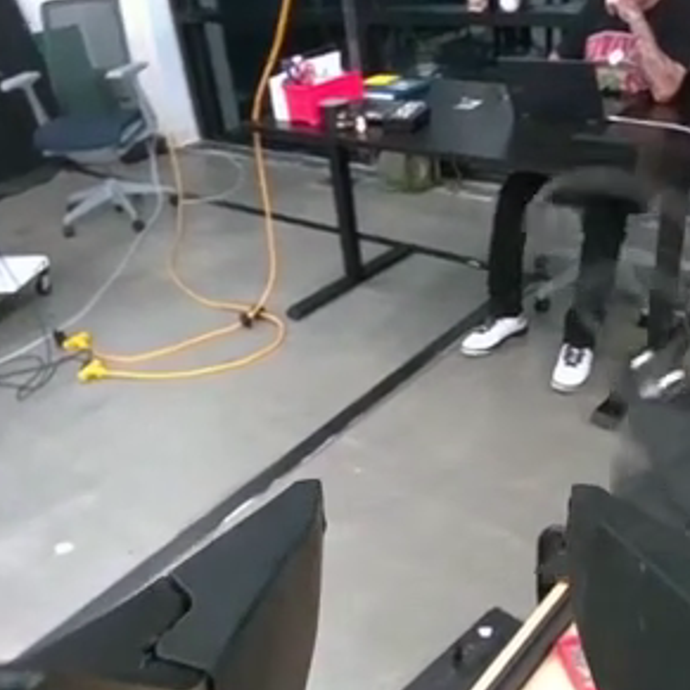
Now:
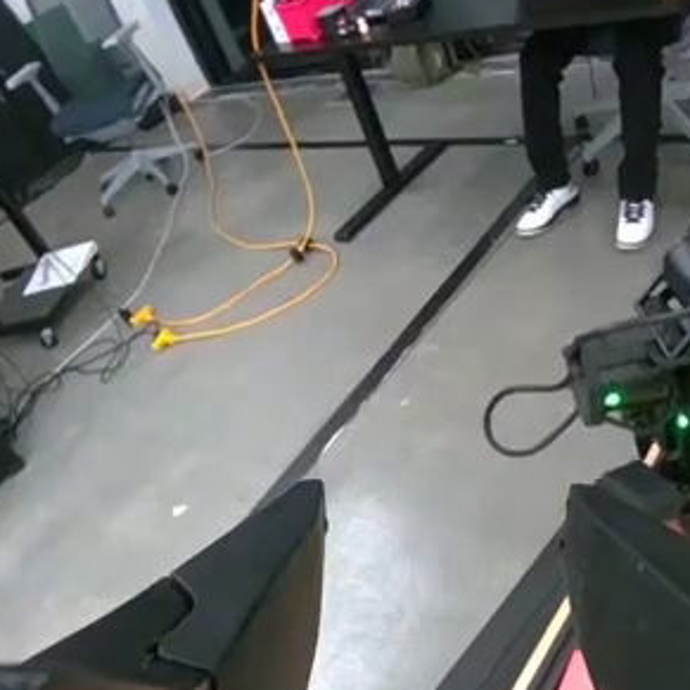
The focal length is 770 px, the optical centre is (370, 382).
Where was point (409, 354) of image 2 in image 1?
[332, 443]
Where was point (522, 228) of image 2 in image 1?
[467, 347]
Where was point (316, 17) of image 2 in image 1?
[319, 105]
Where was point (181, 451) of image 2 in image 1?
[80, 487]
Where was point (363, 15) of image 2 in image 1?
[364, 115]
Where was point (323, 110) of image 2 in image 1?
[305, 189]
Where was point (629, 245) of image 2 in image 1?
[563, 386]
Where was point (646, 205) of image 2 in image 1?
[585, 352]
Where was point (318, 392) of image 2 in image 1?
[235, 459]
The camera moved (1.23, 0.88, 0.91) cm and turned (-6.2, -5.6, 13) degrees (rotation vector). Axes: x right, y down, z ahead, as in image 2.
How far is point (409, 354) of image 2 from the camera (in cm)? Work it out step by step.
In image 1: (332, 443)
Lens distortion: small
Corrected for the turn = (332, 443) rotated by (6.2, 5.6, -13) degrees = (412, 359)
Disparity in y = 359 - 354 = 5 px, too small to triangulate
Depth by eye ≈ 241.5 cm
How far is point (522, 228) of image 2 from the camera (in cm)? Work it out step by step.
In image 1: (467, 347)
Lens distortion: small
Corrected for the turn = (467, 347) rotated by (6.2, 5.6, -13) degrees = (525, 232)
Disparity in y = 232 - 228 = 4 px, too small to triangulate
Depth by eye ≈ 266.2 cm
